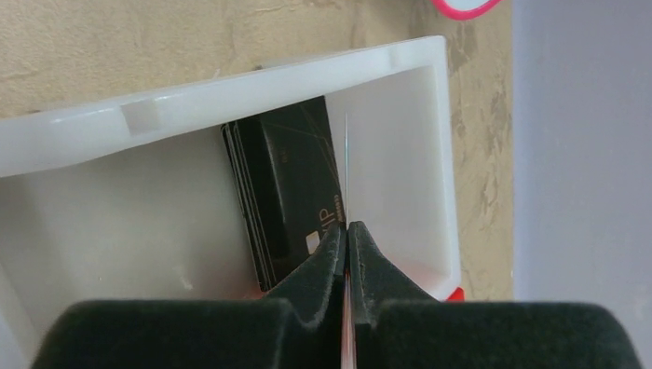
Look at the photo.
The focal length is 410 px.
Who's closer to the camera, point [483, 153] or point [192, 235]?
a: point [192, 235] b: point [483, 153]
a
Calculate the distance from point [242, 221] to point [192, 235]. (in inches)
1.0 inches
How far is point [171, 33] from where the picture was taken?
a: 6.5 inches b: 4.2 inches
a
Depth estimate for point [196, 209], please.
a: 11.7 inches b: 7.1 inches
b
